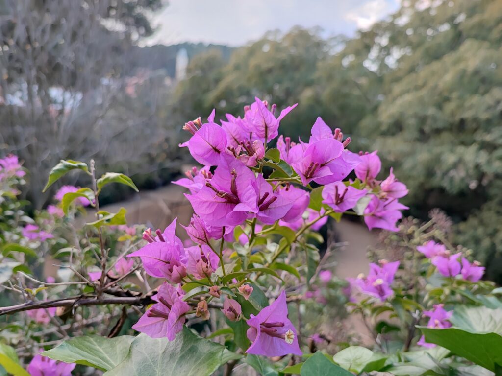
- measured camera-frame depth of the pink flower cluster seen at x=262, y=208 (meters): 0.245
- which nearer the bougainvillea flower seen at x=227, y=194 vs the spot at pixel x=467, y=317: bougainvillea flower seen at x=227, y=194
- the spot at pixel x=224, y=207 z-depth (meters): 0.242
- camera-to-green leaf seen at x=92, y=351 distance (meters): 0.270
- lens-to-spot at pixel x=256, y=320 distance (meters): 0.236
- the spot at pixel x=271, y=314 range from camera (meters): 0.236
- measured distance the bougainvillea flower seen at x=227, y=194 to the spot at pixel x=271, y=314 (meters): 0.076
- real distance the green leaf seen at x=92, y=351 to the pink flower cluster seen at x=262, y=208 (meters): 0.153
